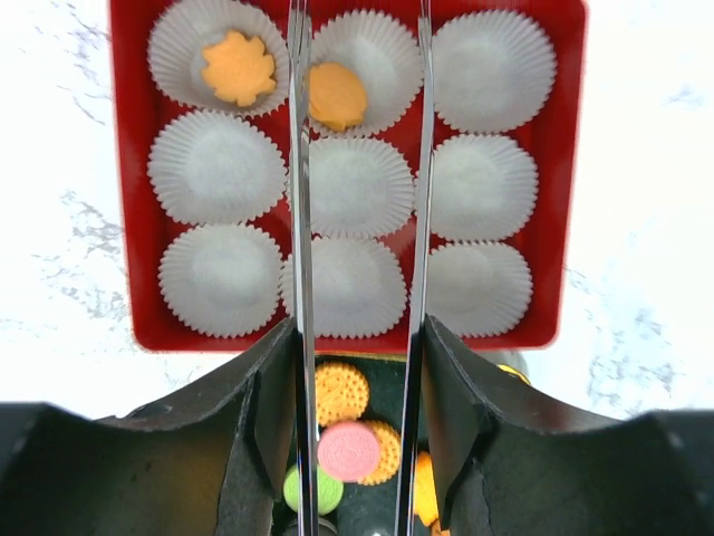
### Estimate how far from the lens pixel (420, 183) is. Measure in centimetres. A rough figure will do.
Pixel (420, 183) appears at a camera distance of 27 cm.

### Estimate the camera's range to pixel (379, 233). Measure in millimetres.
The camera is separated from pixel (379, 233) by 273 mm.

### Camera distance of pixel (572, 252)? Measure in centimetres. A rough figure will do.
In camera coordinates, pixel (572, 252) has a depth of 32 cm.

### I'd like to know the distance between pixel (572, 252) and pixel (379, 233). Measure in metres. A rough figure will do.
The actual distance between pixel (572, 252) and pixel (379, 233) is close to 0.15 m.

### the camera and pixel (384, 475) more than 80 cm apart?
No

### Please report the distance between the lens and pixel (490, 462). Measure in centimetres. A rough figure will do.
Measured from the camera, pixel (490, 462) is 7 cm away.

